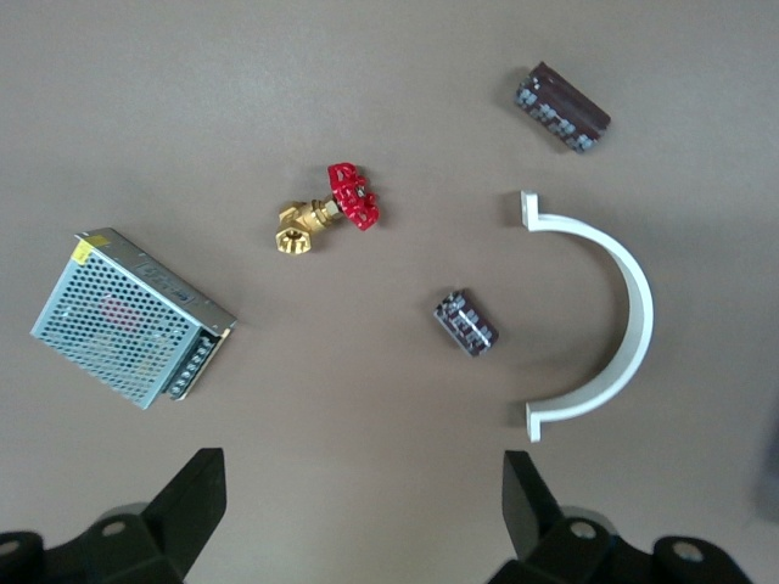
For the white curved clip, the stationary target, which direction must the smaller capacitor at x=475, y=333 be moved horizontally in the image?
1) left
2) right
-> 2
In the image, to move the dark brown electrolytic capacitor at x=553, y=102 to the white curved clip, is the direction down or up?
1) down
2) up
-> 1
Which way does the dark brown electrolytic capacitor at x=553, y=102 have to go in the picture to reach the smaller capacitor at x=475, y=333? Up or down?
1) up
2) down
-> 2
